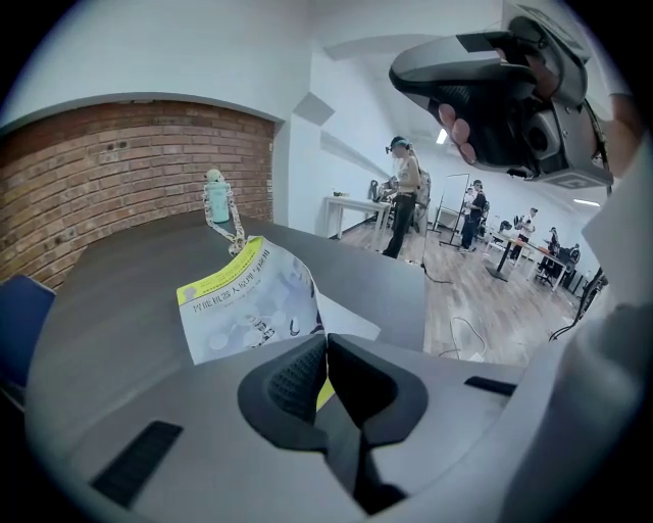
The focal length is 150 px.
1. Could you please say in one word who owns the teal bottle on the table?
Unknown
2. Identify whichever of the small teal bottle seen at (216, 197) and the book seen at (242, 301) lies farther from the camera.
small teal bottle
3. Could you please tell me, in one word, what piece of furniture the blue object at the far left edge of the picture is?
Chair
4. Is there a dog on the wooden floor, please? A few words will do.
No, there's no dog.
